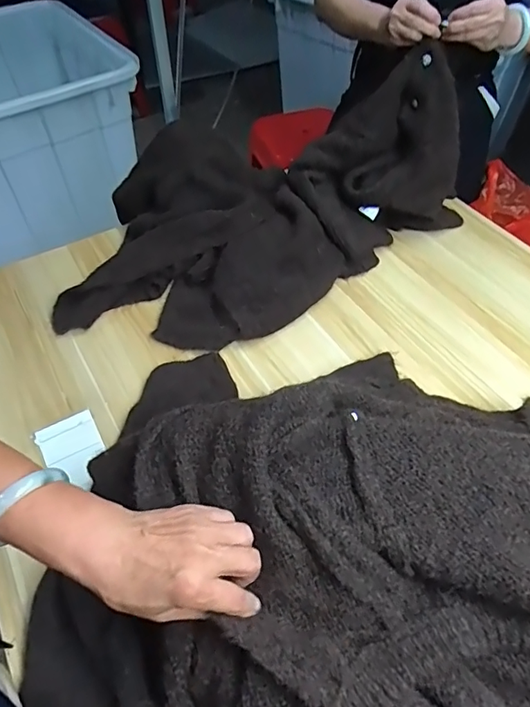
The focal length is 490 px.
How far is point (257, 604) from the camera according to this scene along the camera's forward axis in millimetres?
389

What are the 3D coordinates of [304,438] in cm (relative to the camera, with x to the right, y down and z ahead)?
(3.2, 7.1, 40.7)

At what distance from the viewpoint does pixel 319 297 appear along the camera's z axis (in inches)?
32.64

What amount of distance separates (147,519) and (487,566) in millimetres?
258

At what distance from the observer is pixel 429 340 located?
78.9cm

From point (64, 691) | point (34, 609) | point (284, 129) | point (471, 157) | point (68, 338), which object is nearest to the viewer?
point (64, 691)

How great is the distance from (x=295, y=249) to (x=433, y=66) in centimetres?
36.4

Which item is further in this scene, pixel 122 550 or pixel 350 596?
pixel 350 596

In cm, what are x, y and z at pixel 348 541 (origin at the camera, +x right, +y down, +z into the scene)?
(6.4, 14.4, 37.7)

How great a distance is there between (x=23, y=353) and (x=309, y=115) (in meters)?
1.267

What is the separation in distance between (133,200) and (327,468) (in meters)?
0.710

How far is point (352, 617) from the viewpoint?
0.387 meters

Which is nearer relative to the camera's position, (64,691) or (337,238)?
(64,691)

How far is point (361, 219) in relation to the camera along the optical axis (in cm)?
90.8

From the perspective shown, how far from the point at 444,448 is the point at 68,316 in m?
0.597

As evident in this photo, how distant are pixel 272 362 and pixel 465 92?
0.699m

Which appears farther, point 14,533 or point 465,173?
point 465,173

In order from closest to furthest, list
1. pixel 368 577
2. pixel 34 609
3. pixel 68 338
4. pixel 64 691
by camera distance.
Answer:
pixel 368 577
pixel 64 691
pixel 34 609
pixel 68 338

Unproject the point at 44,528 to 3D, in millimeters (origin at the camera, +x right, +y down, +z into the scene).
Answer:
(-149, 119, 334)

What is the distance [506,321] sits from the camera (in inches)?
31.10

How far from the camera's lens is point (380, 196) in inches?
34.22

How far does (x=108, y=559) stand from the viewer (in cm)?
34.2

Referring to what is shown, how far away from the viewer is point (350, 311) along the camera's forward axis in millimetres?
808
